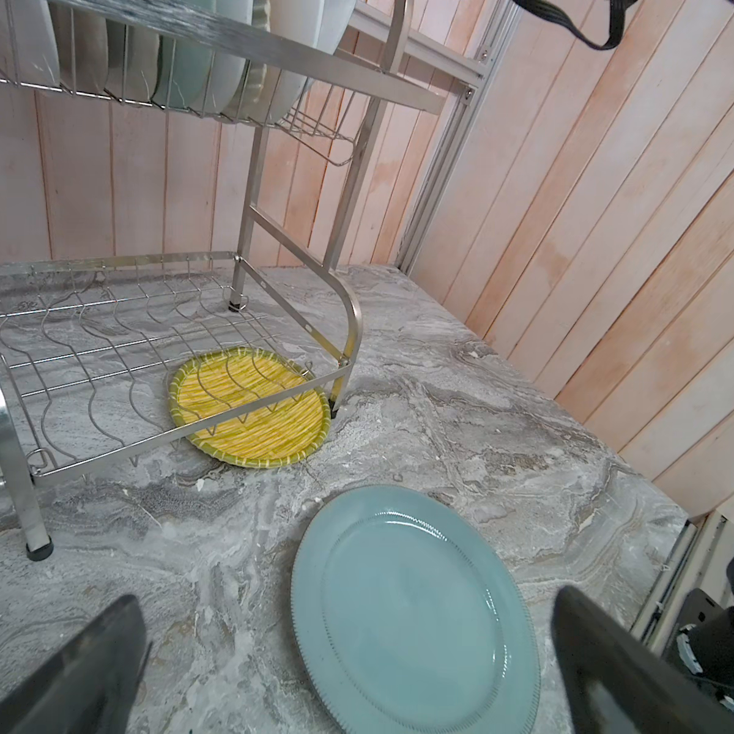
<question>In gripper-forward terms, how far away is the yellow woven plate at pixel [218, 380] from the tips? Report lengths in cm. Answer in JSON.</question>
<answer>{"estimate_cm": 36.2}</answer>
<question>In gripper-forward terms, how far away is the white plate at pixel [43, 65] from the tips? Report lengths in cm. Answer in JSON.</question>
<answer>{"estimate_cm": 18.1}</answer>
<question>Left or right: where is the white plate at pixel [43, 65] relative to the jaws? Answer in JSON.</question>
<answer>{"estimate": "left"}</answer>
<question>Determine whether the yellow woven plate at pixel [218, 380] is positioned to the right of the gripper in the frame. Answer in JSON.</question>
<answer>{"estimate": false}</answer>
